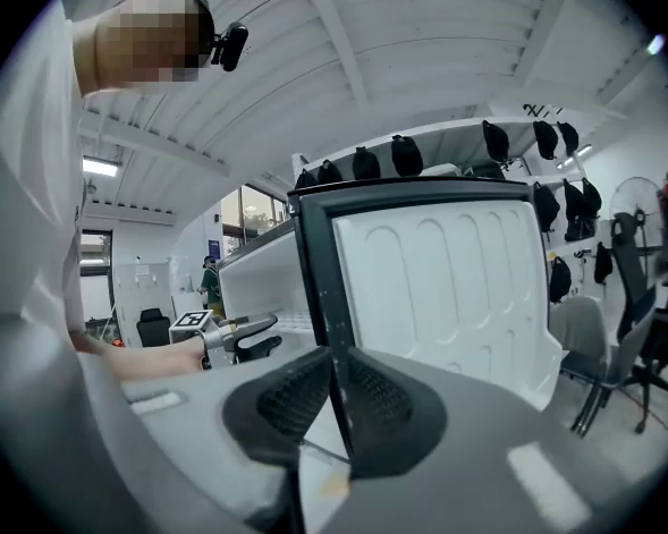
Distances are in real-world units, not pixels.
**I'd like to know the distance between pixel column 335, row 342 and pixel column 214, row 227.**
I'd say 447.4 centimetres.

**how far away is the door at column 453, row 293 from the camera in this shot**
Estimated at 17.3 centimetres.

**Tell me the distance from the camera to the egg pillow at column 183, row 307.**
I can't spot any egg pillow.

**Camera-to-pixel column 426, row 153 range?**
About 95.3 centimetres from the camera.

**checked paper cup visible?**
no

